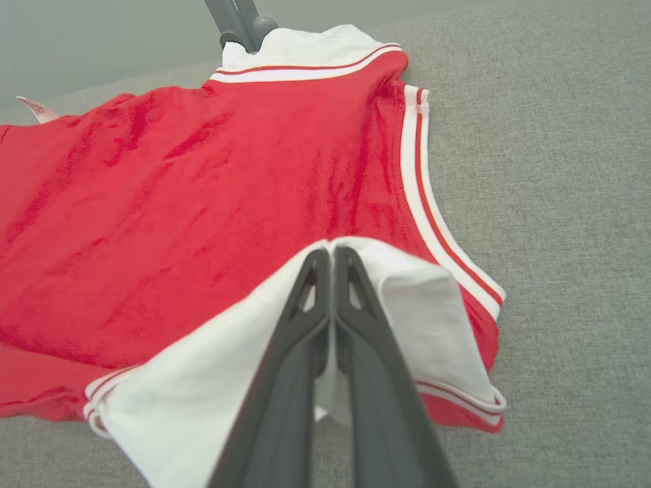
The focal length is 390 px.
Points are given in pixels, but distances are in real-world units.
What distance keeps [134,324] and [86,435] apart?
0.200 feet

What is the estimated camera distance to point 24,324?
242 mm

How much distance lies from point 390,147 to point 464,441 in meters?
0.17

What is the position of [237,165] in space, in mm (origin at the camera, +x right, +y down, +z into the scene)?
(-59, -53, 261)

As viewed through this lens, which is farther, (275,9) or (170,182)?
(275,9)

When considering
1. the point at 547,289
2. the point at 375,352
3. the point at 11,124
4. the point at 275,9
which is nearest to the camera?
the point at 375,352

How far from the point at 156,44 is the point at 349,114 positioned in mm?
563

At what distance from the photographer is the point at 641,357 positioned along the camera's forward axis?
17.4 cm

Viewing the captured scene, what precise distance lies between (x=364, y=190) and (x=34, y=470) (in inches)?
9.48

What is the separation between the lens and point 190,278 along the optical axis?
0.23 m

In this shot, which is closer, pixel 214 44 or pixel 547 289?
pixel 547 289

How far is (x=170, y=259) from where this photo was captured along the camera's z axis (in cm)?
23.8

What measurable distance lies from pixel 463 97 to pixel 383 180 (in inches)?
3.56

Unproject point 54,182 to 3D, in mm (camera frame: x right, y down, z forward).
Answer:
(-214, -49, 297)

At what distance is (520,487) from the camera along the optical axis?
0.16 meters

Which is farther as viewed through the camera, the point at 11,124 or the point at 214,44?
the point at 214,44

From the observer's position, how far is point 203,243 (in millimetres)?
238

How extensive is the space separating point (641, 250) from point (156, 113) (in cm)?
33.2

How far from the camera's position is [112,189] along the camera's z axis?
0.28 metres

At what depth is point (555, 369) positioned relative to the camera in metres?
0.18

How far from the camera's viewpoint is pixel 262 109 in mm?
285

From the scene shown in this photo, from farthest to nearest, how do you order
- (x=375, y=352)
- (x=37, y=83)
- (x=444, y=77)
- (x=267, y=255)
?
1. (x=37, y=83)
2. (x=444, y=77)
3. (x=267, y=255)
4. (x=375, y=352)

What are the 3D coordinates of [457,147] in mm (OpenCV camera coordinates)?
(84, -61, 246)
